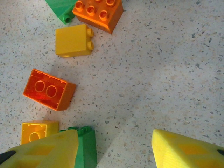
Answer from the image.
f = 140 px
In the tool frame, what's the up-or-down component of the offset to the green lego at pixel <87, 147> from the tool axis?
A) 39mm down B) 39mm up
A
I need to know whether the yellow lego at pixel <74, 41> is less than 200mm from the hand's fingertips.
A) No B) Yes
B
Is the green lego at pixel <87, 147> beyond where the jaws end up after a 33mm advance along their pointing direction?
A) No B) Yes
A
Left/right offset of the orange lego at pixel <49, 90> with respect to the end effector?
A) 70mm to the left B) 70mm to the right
A
